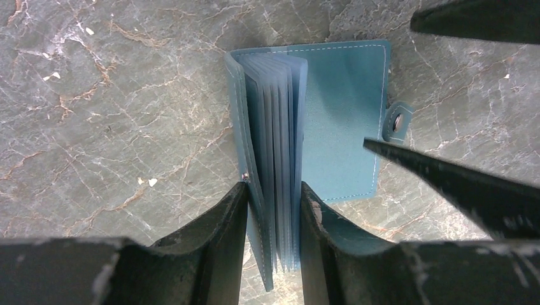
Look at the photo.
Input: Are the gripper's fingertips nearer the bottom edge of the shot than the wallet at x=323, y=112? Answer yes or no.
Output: yes
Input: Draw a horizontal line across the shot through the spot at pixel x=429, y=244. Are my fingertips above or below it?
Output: above
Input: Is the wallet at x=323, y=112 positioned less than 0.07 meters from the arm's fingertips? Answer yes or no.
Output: yes
